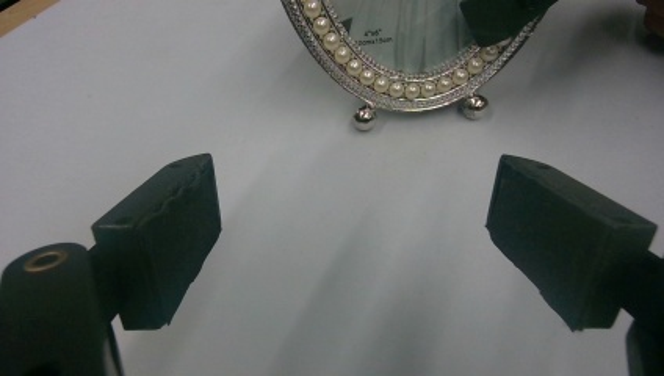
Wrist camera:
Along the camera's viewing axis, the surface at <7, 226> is 16.8cm out.
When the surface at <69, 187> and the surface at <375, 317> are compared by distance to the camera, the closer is the surface at <375, 317>.
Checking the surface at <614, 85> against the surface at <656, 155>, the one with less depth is the surface at <656, 155>.
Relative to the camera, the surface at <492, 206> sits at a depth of 9.4cm.
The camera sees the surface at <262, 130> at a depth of 18.8cm.
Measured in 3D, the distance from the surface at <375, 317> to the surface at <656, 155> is 15.1cm.
